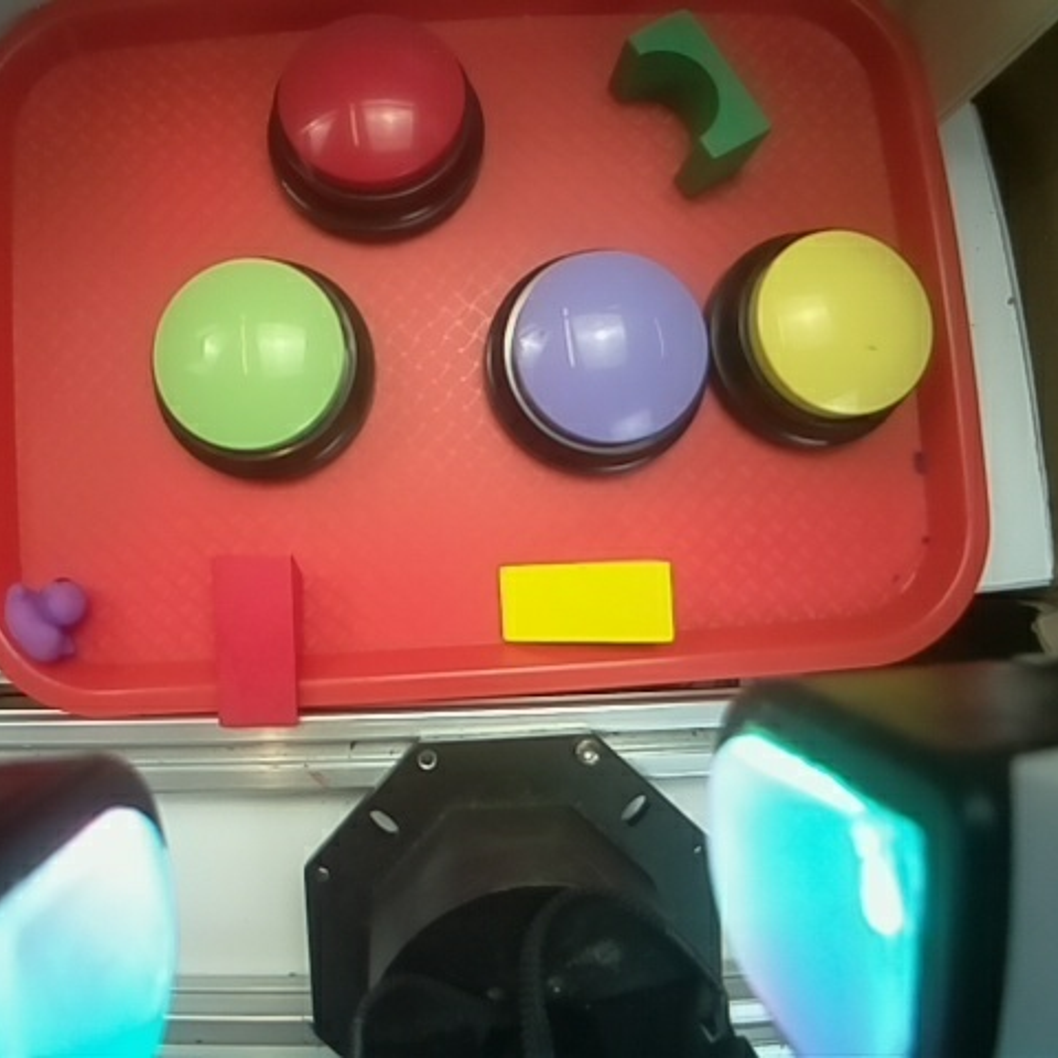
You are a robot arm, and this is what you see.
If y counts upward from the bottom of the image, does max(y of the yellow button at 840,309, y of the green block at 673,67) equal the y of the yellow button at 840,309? no
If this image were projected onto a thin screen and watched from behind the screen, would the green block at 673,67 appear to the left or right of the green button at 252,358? left
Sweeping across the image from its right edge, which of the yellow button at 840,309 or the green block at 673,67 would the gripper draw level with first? the yellow button
